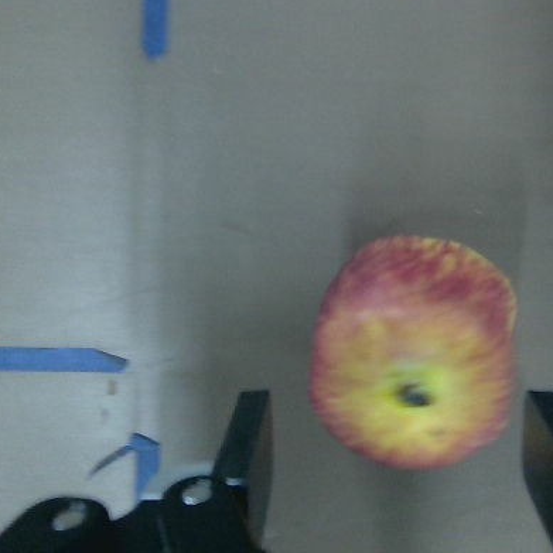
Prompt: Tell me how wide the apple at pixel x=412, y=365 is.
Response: The apple at pixel x=412, y=365: about 5.2 cm.

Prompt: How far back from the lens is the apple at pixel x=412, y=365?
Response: I'd say 16.3 cm.

